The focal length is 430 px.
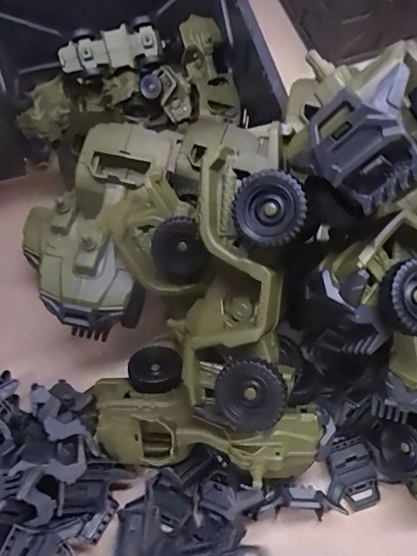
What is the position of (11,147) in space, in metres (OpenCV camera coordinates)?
(-0.349, -0.231, 0.757)

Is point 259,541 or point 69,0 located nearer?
point 259,541

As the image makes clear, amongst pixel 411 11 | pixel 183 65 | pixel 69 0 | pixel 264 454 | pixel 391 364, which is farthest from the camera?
pixel 411 11

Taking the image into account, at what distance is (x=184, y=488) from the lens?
376 millimetres

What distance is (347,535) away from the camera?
0.385 metres

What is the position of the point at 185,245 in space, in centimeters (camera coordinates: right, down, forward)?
(-1.7, -2.4, 31.6)

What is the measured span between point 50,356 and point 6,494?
15.2cm

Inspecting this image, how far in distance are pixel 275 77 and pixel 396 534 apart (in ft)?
1.865

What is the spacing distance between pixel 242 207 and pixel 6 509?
301mm

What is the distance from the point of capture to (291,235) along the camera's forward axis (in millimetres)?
242

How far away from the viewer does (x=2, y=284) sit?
48.2 centimetres

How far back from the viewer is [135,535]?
357 mm

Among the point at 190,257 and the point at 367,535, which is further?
the point at 367,535

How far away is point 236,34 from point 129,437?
26.17 inches

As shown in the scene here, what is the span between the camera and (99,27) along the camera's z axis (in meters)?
0.771

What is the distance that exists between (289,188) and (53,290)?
0.206 m

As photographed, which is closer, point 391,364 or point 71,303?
point 391,364

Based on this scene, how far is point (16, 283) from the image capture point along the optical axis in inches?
19.26

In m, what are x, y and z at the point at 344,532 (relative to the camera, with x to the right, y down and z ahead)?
(0.123, 0.230, 0.385)

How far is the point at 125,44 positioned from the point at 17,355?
0.615m

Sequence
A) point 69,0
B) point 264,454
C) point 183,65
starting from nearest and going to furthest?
point 264,454
point 69,0
point 183,65

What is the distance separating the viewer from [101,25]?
769 mm

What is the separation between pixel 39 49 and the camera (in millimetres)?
822
